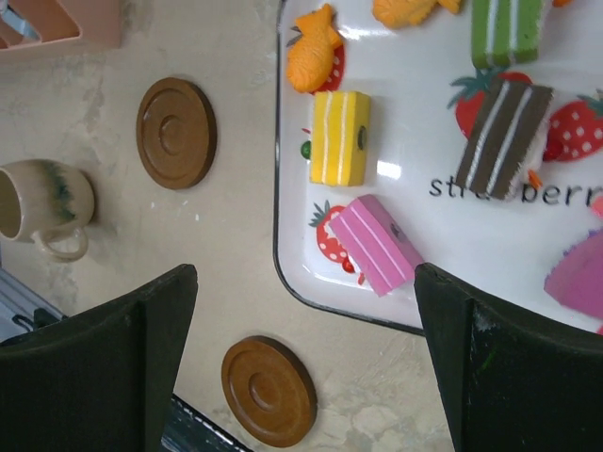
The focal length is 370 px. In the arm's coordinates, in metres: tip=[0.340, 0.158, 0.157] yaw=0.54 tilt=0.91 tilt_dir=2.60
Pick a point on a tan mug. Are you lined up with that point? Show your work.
Tan mug: at (47, 198)
Spot straight below the gripper: (400, 234)
Offset right in the image ≈ -0.394 m
Offset up in the image ≈ 0.022 m
Image right, in the arm's axes = (cos(yaw), sin(yaw)) = (cos(0.54), sin(0.54)) = (0.858, 0.514)
Image up, in the arm's axes = (-sin(yaw), cos(yaw)) = (-0.514, 0.858)
Move = offset right × image right + offset up × image up = -0.394 × (0.858, 0.514) + 0.022 × (-0.514, 0.858) = (-0.349, -0.184) m
New position = tip + move = (0.340, 0.158) + (-0.349, -0.184) = (-0.009, -0.026) m
Distance to move = √((-0.349)² + (-0.184)²) = 0.395 m
Lined up (within 0.02 m)? 0.395 ≥ 0.02, so no
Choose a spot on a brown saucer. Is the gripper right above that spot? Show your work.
Brown saucer: at (176, 131)
Spot straight below the gripper: (400, 234)
Offset right in the image ≈ -0.234 m
Offset up in the image ≈ 0.089 m
Image right, in the arm's axes = (cos(yaw), sin(yaw)) = (cos(0.54), sin(0.54)) = (0.858, 0.514)
Image up, in the arm's axes = (-sin(yaw), cos(yaw)) = (-0.514, 0.858)
Move = offset right × image right + offset up × image up = -0.234 × (0.858, 0.514) + 0.089 × (-0.514, 0.858) = (-0.247, -0.044) m
New position = tip + move = (0.340, 0.158) + (-0.247, -0.044) = (0.093, 0.114) m
Distance to move = √((-0.247)² + (-0.044)²) = 0.251 m
Lined up (within 0.02 m)? 0.251 ≥ 0.02, so no
